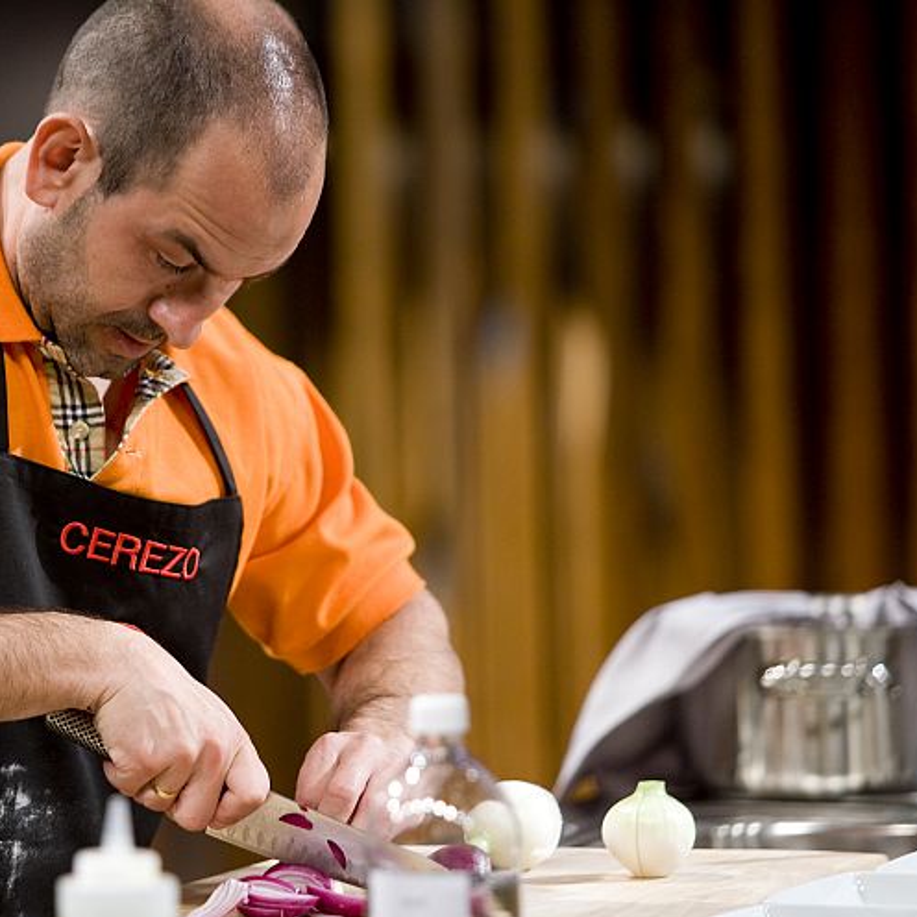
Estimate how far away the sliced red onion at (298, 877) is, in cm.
345.9
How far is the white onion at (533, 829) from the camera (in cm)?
364.3
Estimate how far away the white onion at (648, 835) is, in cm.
360.7
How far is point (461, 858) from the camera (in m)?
3.189
